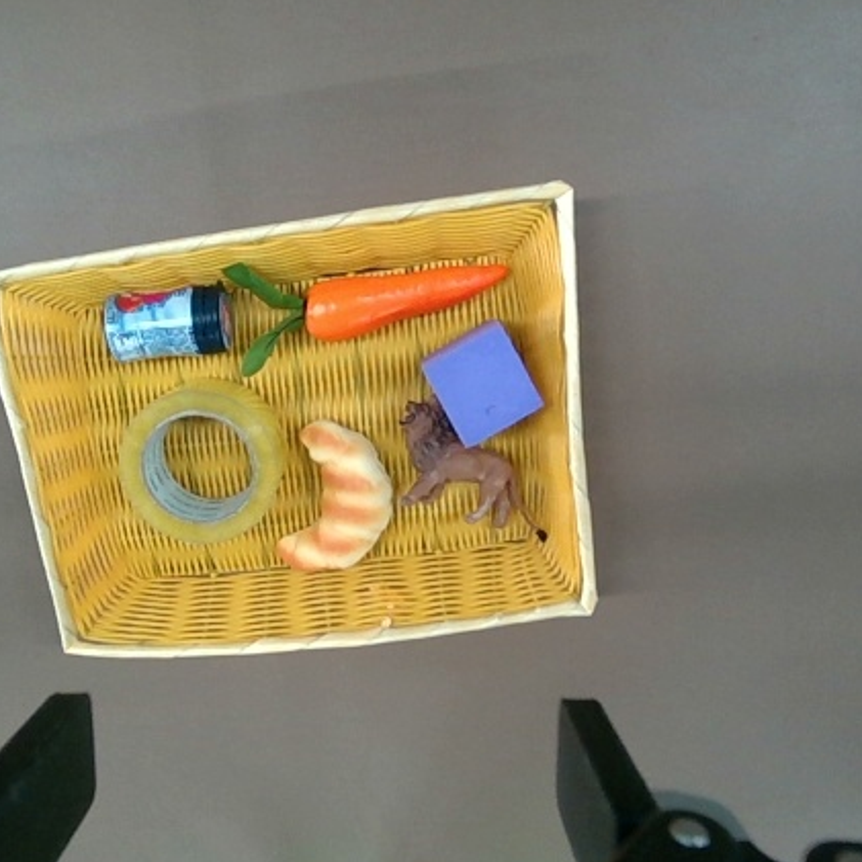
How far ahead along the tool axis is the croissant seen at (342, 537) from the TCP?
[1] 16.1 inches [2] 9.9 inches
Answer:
1
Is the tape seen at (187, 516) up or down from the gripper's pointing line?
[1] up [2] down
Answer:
2
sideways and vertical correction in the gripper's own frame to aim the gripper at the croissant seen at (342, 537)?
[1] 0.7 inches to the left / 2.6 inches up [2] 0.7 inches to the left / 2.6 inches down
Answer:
2
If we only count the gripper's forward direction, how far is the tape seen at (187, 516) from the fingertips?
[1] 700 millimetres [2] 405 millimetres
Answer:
2
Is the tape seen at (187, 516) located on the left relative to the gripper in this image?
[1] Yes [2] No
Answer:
1
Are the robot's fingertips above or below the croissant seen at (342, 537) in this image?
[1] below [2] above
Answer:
1
